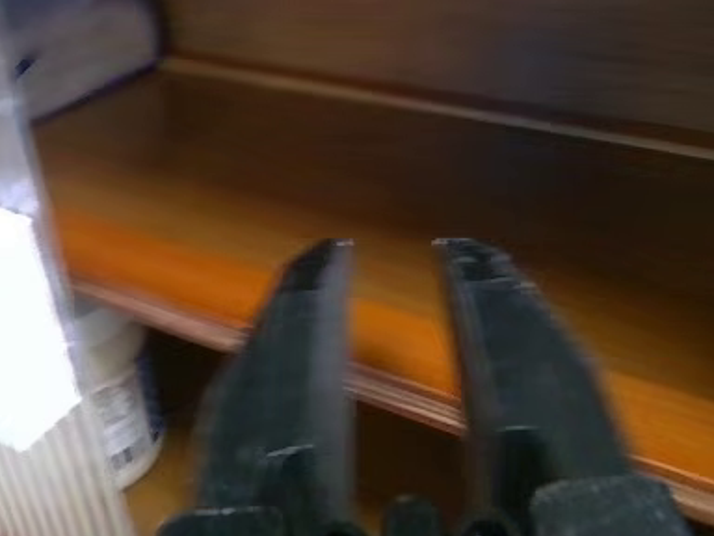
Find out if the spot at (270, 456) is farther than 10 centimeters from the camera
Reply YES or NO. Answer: NO
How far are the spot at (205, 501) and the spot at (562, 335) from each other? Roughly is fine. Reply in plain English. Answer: As the crow flies, the spot at (205, 501) to the spot at (562, 335) is 5 centimeters.
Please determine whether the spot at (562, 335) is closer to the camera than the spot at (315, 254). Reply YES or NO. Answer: YES
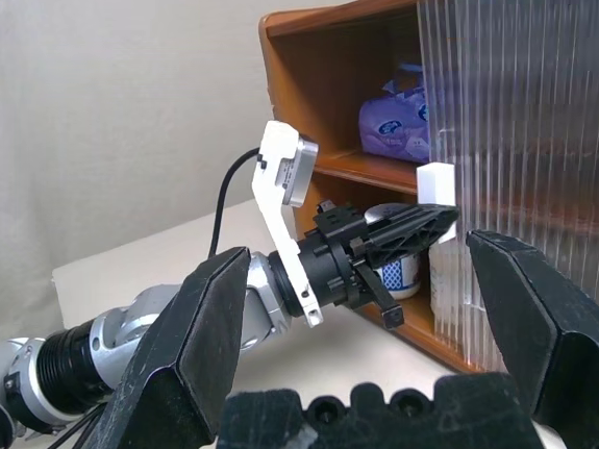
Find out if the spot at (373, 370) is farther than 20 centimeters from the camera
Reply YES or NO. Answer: YES
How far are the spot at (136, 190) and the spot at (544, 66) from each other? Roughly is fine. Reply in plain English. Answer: As the crow flies, the spot at (136, 190) to the spot at (544, 66) is 66 centimeters.
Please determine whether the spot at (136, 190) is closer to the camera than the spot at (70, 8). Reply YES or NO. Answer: NO
